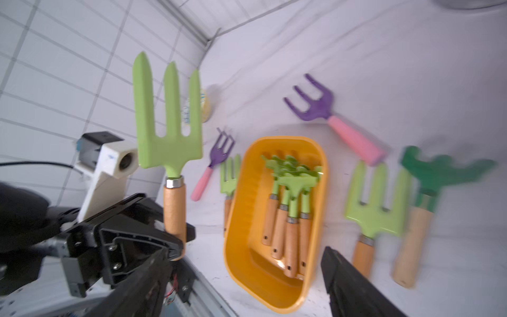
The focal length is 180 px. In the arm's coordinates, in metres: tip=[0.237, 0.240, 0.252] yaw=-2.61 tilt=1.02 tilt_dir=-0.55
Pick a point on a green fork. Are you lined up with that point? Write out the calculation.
Green fork: at (376, 214)
Spot straight below the gripper: (344, 245)
Error right in the image ≈ 0.049 m
Error up in the image ≈ 0.038 m
Image right, in the arm's axes = (cos(yaw), sin(yaw)) = (cos(-2.61), sin(-2.61)) = (-0.862, -0.507)
Image up, in the arm's axes = (-sin(yaw), cos(yaw)) = (0.507, -0.862)
Move = error right · image right + error up · image up = 0.049 · (-0.862, -0.507) + 0.038 · (0.507, -0.862) = (-0.023, -0.058) m
New position = tip + move = (0.237, 0.240) + (-0.023, -0.058) = (0.214, 0.182) m
Distance to move = √((-0.023)² + (-0.058)²) = 0.062 m
Lined up (within 0.02 m)? 0.062 ≥ 0.02, so no
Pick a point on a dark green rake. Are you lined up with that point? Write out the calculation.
Dark green rake: at (439, 175)
Spot straight below the gripper: (344, 245)
Error right in the image ≈ 0.124 m
Error up in the image ≈ 0.077 m
Image right, in the arm's axes = (cos(yaw), sin(yaw)) = (cos(-2.61), sin(-2.61)) = (-0.862, -0.507)
Image up, in the arm's axes = (-sin(yaw), cos(yaw)) = (0.507, -0.862)
Move = error right · image right + error up · image up = 0.124 · (-0.862, -0.507) + 0.077 · (0.507, -0.862) = (-0.068, -0.129) m
New position = tip + move = (0.237, 0.240) + (-0.068, -0.129) = (0.169, 0.111) m
Distance to move = √((-0.068)² + (-0.129)²) = 0.146 m
Lined up (within 0.02 m)? 0.146 ≥ 0.02, so no
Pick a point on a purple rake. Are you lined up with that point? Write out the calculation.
Purple rake: at (332, 120)
Spot straight below the gripper: (344, 245)
Error right in the image ≈ 0.019 m (as if seen from straight overhead; perspective puts the point's pixel left of the landing spot)
Error up in the image ≈ 0.190 m
Image right, in the arm's axes = (cos(yaw), sin(yaw)) = (cos(-2.61), sin(-2.61)) = (-0.862, -0.507)
Image up, in the arm's axes = (-sin(yaw), cos(yaw)) = (0.507, -0.862)
Move = error right · image right + error up · image up = 0.019 · (-0.862, -0.507) + 0.190 · (0.507, -0.862) = (0.080, -0.173) m
New position = tip + move = (0.237, 0.240) + (0.080, -0.173) = (0.317, 0.067) m
Distance to move = √(0.080² + (-0.173)²) = 0.191 m
Lined up (within 0.02 m)? 0.191 ≥ 0.02, so no
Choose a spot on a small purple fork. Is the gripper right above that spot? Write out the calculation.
Small purple fork: at (219, 153)
Spot straight below the gripper: (344, 245)
Error right in the image ≈ -0.289 m
Error up in the image ≈ 0.219 m
Image right, in the arm's axes = (cos(yaw), sin(yaw)) = (cos(-2.61), sin(-2.61)) = (-0.862, -0.507)
Image up, in the arm's axes = (-sin(yaw), cos(yaw)) = (0.507, -0.862)
Move = error right · image right + error up · image up = -0.289 · (-0.862, -0.507) + 0.219 · (0.507, -0.862) = (0.360, -0.042) m
New position = tip + move = (0.237, 0.240) + (0.360, -0.042) = (0.597, 0.198) m
Distance to move = √(0.360² + (-0.042)²) = 0.362 m
Lined up (within 0.02 m)? 0.362 ≥ 0.02, so no
